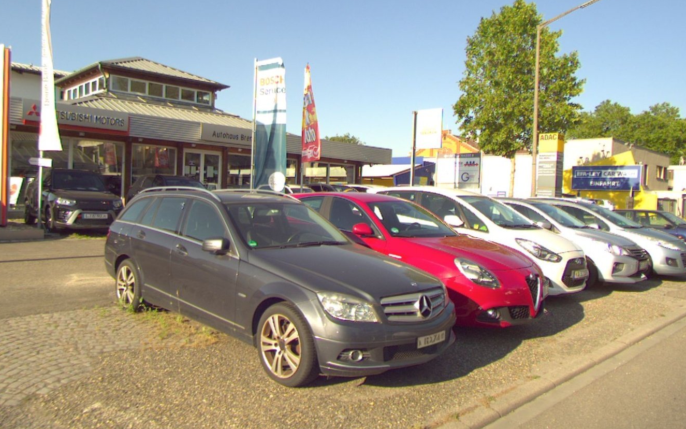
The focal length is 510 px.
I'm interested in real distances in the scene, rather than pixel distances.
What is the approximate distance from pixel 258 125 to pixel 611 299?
10805mm

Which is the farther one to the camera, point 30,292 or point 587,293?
point 587,293

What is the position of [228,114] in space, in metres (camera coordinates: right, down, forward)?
(-5.93, -4.95, 25.77)

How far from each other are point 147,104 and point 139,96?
122cm

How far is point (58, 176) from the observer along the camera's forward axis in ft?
42.4

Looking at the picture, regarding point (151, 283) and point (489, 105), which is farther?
point (489, 105)

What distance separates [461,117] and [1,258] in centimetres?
3436

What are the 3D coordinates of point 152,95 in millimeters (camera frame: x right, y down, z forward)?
(-9164, -5503, 23698)

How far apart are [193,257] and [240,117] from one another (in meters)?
22.1

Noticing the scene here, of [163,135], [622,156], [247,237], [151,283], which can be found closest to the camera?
[247,237]

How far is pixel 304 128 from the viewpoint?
681 inches

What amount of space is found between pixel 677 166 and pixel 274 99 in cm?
8389

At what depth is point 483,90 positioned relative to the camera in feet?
125

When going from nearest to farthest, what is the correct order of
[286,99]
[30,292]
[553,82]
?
[30,292]
[286,99]
[553,82]

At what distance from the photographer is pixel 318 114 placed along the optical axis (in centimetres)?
1662

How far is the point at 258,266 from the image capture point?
431 cm

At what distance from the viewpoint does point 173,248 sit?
5.05 metres

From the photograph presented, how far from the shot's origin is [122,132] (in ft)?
53.2

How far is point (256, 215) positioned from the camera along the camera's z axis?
4.95m

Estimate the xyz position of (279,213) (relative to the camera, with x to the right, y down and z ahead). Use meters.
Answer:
(-0.66, -0.01, 5.22)

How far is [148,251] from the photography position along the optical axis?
17.6 feet

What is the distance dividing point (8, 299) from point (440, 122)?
20.2 m

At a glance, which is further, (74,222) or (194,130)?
(194,130)
